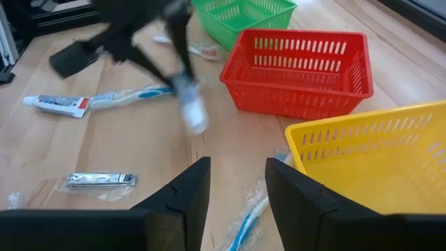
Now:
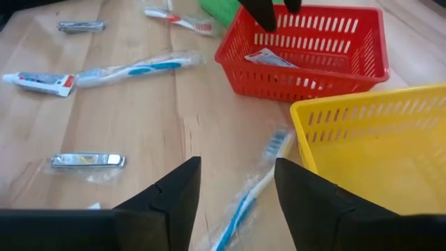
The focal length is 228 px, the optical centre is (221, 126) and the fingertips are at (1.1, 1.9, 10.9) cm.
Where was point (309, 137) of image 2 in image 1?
[304, 155]
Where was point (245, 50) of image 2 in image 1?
[246, 70]
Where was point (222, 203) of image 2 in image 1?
[227, 222]
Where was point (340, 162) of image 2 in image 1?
[332, 179]
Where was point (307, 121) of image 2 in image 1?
[301, 142]
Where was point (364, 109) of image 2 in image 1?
[352, 129]
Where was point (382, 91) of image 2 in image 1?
[370, 112]
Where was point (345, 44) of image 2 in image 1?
[336, 64]
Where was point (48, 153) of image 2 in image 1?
[63, 172]
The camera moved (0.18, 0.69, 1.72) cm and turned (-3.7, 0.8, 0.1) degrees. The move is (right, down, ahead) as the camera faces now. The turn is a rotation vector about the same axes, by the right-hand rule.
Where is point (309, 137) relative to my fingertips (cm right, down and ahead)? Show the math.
Match in image 1: (304, 155)
Lens distortion: small
With the camera's turn undone = (304, 155) rotated by (3.7, -0.8, -0.1) degrees = (300, 140)
Parallax in x = 300 − 309 = -9 px, too small to triangulate
Depth by eye ≈ 20.3 cm
Right of the camera = (x − centre x) × depth / focal length = (309 − 221) × 20.3 / 228 = 7.8 cm
Down from the camera = (y − centre y) × depth / focal length = (137 − 126) × 20.3 / 228 = 1.0 cm
Offset = (right, down, depth) − fingertips = (7.8, 1.0, 20.3) − (1.1, 1.9, 10.9) = (6.7, -0.9, 9.4) cm
Would the fingertips close on that exact spot? no
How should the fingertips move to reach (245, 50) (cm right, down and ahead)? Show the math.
Match in image 1: (246, 70)
Lens distortion: small
With the camera's turn undone = (246, 70) rotated by (3.7, -0.8, -0.1) degrees = (243, 54)
Parallax in y = 54 − 50 = 4 px, too small to triangulate
Depth by eye ≈ 29.4 cm
Right of the camera = (x − centre x) × depth / focal length = (245 − 221) × 29.4 / 228 = 3.1 cm
Down from the camera = (y − centre y) × depth / focal length = (50 − 126) × 29.4 / 228 = -9.8 cm
Offset = (right, down, depth) − fingertips = (3.1, -9.8, 29.4) − (1.1, 1.9, 10.9) = (2.0, -11.7, 18.5) cm
Would the fingertips close on that exact spot? no
